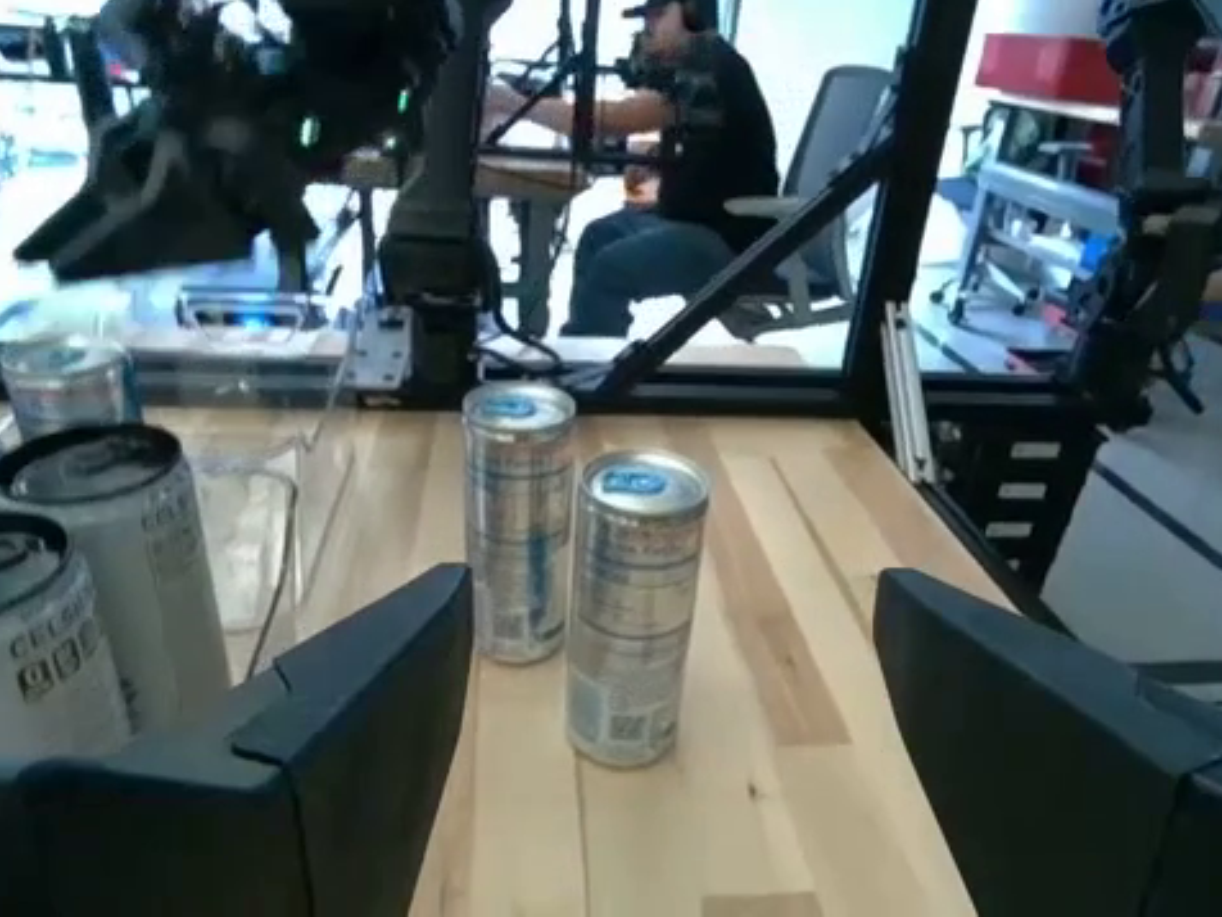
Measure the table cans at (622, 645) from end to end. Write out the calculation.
True span: about 14.2 cm
Edges: (607, 763), (649, 450)
Span in pixels = sqrt((649 - 607)^2 + (763 - 450)^2) = 316 px
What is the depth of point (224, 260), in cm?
37.1
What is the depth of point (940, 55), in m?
0.619
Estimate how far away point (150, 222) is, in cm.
35.4
